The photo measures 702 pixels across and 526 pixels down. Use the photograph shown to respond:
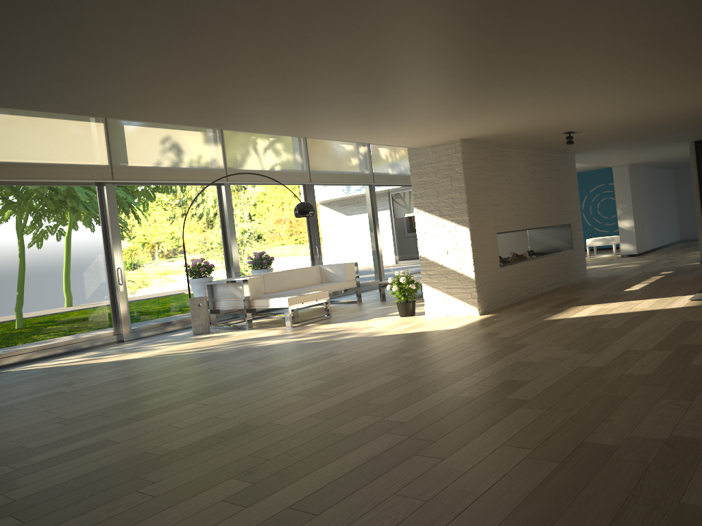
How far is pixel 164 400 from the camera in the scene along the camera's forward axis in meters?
4.27

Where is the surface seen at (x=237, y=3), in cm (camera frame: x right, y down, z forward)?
(-45, -100, 242)

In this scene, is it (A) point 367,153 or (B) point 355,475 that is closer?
(B) point 355,475

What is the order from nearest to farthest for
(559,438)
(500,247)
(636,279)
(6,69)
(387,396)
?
(559,438)
(6,69)
(387,396)
(636,279)
(500,247)

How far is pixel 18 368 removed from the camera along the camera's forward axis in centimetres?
660

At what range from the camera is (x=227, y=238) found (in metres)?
9.28

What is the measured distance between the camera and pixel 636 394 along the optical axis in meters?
3.18

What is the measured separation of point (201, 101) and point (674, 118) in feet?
18.3

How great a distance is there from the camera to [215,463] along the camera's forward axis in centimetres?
284

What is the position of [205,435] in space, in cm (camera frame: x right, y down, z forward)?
(-79, 98, 330)

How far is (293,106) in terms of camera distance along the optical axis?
4.27m

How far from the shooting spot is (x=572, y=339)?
4811mm

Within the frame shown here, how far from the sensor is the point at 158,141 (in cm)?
835

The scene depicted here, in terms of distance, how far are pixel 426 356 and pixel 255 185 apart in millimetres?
5763

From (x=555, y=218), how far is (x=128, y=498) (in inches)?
293

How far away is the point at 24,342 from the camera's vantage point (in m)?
7.04

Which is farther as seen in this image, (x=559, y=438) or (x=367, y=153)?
(x=367, y=153)

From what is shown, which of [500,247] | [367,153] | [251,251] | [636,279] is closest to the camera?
[636,279]

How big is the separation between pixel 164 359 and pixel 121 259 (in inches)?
93.2

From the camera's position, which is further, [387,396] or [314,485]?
[387,396]

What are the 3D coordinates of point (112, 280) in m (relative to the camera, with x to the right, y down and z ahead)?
(-3.10, 0.33, 7.91)

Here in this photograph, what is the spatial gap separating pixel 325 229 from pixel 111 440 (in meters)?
7.81

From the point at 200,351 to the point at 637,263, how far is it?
27.6 feet
